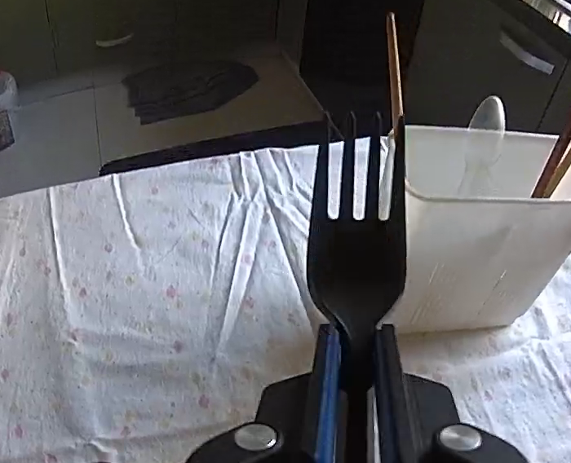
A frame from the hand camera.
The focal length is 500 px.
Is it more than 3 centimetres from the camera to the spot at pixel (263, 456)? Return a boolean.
true

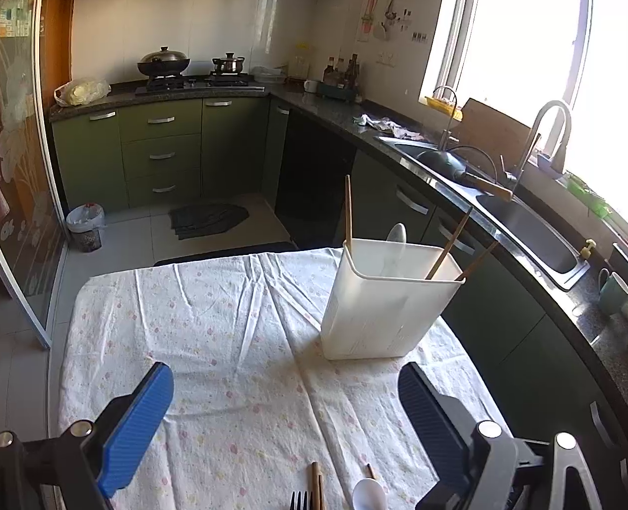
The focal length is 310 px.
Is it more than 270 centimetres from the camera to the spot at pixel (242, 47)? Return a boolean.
false

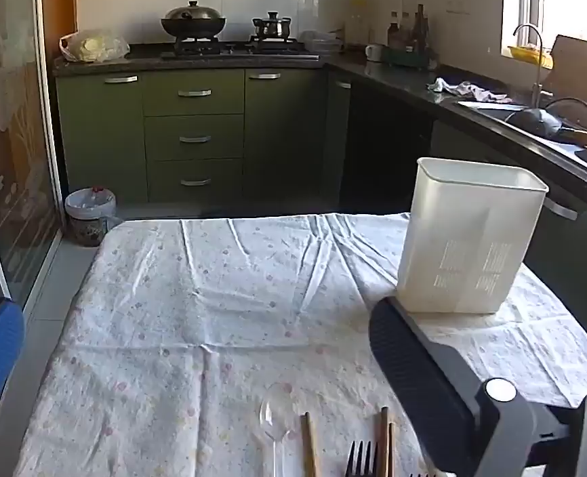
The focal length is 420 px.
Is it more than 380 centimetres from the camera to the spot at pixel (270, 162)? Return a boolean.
false

